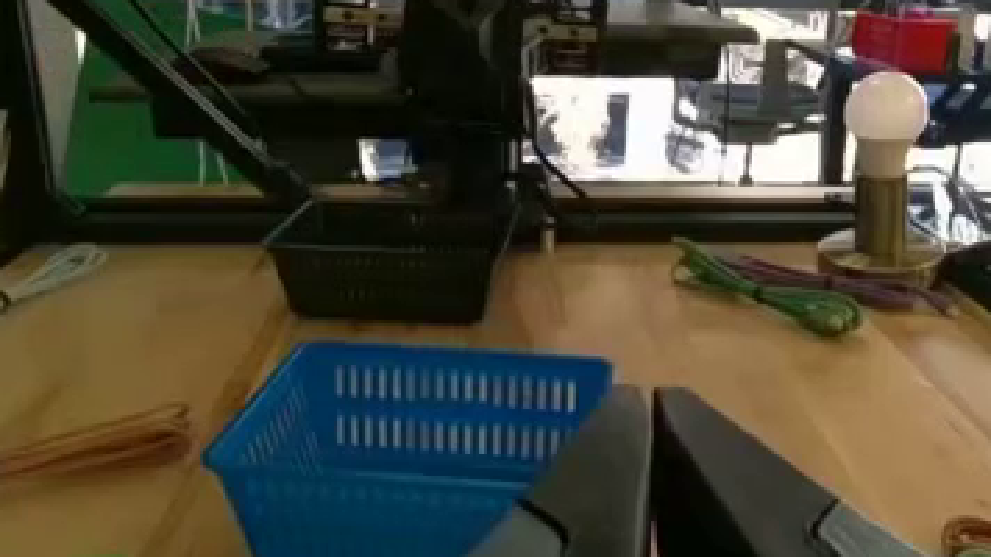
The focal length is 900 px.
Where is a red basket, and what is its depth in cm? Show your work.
Pixel: (906, 40)
Edge pixels: (852, 40), (949, 44)
Apparent size = sqrt((949 - 852)^2 + (44 - 40)^2) = 97 px
Real size ≈ 26.6 cm
Depth = focal length * real size / apparent size = 900 * 26.6 / 97 = 246.8 cm
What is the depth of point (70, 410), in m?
0.484
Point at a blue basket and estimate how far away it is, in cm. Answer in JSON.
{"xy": [405, 408], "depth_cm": 44.1}
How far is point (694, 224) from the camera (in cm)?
79.8
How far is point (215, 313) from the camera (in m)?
0.609
